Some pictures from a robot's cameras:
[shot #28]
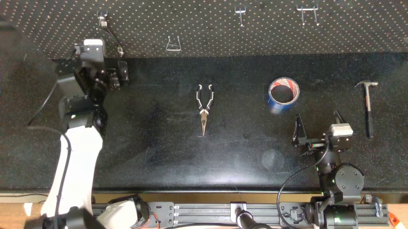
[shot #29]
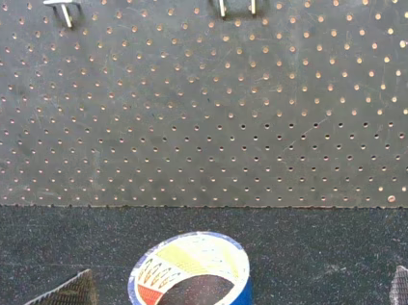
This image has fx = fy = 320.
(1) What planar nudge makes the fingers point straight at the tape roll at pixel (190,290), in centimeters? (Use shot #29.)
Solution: 5.2 left, 15.5 down
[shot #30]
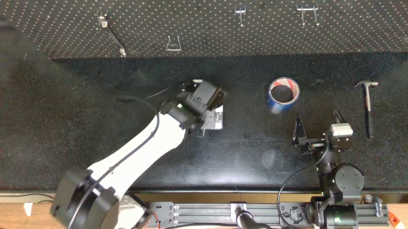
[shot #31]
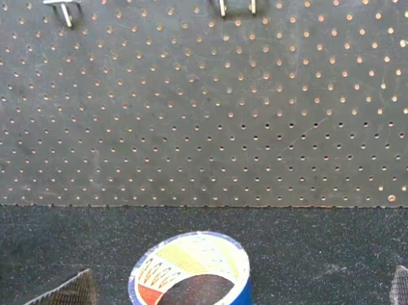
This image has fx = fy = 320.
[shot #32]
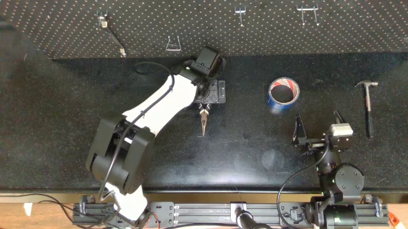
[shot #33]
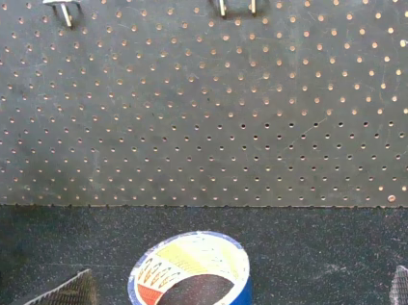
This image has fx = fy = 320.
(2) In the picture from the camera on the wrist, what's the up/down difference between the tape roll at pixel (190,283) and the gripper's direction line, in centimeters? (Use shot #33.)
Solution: 15.4 down
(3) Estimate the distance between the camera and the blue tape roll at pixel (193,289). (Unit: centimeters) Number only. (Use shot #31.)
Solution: 28.9
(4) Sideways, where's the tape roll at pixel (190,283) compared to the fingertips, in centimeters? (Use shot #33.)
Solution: 5.3 left
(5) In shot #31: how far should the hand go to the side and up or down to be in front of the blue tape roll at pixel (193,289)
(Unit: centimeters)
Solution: 4.9 left, 15.5 down
